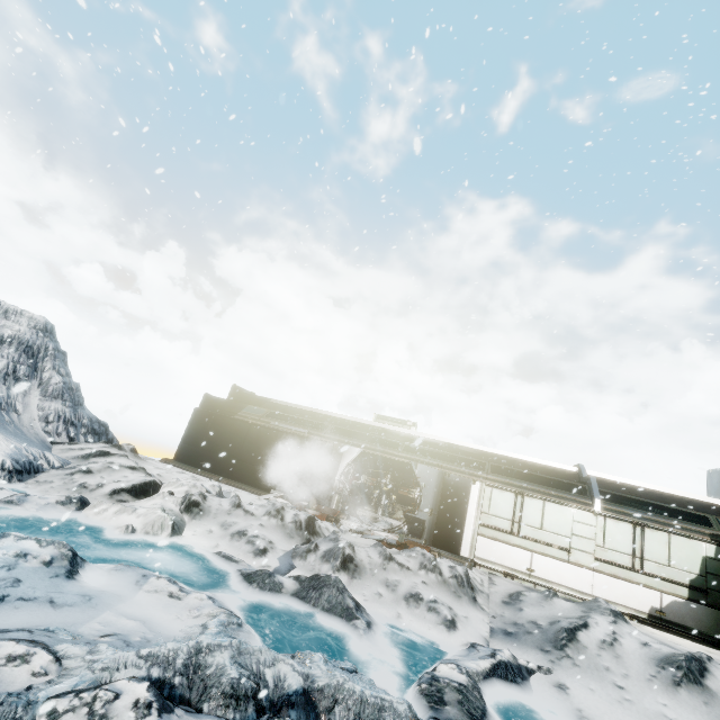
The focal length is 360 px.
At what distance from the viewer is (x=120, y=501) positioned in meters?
10.4

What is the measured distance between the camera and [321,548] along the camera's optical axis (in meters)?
10.0

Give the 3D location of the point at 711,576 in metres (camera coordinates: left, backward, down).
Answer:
(-10.60, -10.85, 6.53)

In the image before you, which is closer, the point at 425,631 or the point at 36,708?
the point at 36,708

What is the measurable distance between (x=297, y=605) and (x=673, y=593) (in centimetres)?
1156

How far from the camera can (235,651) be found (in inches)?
167

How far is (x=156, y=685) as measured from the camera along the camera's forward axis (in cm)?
359

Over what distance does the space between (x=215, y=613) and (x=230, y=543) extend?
4.01 meters

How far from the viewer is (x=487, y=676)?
21.3ft

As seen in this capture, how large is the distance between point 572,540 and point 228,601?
11.1 metres

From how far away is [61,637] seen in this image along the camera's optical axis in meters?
4.12

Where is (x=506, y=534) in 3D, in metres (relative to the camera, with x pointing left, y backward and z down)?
(-5.19, -12.72, 6.18)

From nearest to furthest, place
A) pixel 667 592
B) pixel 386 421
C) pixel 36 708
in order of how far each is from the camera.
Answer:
pixel 36 708 < pixel 667 592 < pixel 386 421

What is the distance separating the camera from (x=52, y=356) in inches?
637

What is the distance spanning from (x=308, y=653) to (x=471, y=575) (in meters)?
7.81

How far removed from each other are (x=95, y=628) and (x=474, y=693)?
17.9 feet

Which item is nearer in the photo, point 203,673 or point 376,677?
point 203,673

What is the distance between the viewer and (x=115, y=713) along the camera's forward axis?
302 centimetres

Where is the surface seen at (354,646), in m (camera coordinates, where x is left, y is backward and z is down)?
(0.09, -6.54, 5.20)

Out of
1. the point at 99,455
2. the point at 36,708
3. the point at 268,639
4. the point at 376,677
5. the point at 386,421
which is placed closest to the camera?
the point at 36,708

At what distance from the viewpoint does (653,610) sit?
10938mm

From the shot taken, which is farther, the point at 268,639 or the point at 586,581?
the point at 586,581

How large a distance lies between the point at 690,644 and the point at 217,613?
42.9 ft
